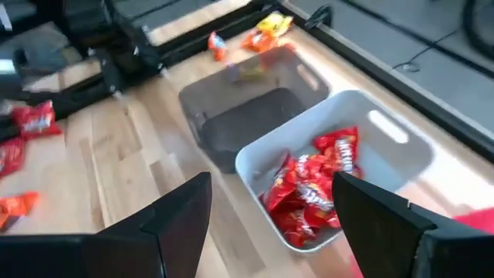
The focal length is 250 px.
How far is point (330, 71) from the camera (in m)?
0.475
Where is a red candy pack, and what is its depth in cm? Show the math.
Pixel: (33, 118)
Edges: (18, 124), (55, 117)
Size in the image = sqrt((55 - 18)^2 + (124 - 117)^2) = 38 px
Physical size ≈ 7.1 cm
Depth = focal length * physical size / size in the image = 250 * 7.1 / 38 = 46.7 cm
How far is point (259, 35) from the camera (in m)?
0.544
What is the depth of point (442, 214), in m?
0.306
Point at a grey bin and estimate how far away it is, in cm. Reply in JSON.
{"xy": [391, 162], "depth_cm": 33.4}
